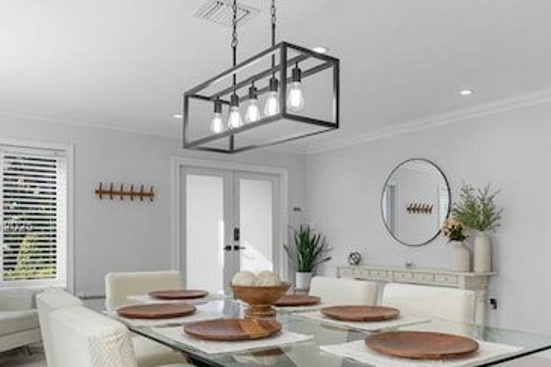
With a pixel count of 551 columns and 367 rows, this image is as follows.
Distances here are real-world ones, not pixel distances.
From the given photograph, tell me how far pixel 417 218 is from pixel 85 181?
3.34m

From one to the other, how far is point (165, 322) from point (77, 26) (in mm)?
1918

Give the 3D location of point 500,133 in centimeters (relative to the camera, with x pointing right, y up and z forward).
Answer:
(201, 44, 464)

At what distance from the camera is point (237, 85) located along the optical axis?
2.33m

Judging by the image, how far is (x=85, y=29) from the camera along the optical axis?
10.7 ft

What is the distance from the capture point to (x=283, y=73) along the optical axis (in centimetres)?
205

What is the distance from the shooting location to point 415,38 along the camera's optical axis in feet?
10.7

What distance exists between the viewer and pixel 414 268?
202 inches

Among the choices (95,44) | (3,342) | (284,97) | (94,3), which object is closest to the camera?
(284,97)

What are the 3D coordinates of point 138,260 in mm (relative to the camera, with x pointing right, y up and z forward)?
(-1429, -819, 5676)

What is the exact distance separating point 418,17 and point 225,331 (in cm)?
208

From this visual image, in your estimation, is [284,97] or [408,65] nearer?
[284,97]

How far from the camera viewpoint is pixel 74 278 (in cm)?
528

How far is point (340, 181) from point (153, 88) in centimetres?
277

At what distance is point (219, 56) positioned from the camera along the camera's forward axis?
3.64 metres

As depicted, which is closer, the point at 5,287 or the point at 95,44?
the point at 95,44

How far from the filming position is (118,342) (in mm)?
1246

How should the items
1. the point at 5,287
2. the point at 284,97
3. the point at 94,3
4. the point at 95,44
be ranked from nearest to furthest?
the point at 284,97 → the point at 94,3 → the point at 95,44 → the point at 5,287

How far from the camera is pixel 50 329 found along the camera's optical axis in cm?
175

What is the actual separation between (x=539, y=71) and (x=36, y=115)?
14.4 ft

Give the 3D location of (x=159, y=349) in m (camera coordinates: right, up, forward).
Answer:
(-0.59, -0.86, 2.74)

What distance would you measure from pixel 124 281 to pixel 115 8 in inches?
61.4

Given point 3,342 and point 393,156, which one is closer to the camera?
point 3,342
